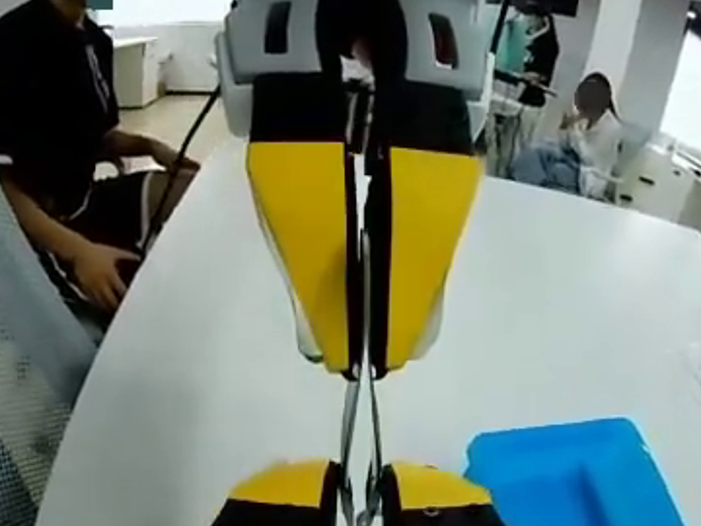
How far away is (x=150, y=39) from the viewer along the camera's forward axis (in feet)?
10.58

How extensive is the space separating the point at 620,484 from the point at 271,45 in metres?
0.29

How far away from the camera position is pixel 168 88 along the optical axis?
3.86m

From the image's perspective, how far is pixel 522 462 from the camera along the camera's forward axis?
0.663 ft

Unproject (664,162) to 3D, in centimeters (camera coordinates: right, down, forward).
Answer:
(249.1, -82.9, 250.3)

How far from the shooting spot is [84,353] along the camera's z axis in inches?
9.61

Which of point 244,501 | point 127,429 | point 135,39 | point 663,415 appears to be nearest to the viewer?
point 244,501

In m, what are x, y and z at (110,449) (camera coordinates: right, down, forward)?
(-0.141, 0.106, 0.191)

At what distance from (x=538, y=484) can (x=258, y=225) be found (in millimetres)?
357

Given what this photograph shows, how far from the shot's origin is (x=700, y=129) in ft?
11.31

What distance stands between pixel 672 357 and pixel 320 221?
463 mm

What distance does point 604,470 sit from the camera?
0.21 metres

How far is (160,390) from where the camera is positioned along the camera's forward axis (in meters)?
0.24

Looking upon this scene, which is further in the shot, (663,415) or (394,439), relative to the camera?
(663,415)

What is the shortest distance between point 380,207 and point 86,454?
22.2 centimetres

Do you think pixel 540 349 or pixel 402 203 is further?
pixel 540 349

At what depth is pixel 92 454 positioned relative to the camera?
0.605ft

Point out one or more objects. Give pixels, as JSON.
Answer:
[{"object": "tweezers", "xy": [361, 435]}]
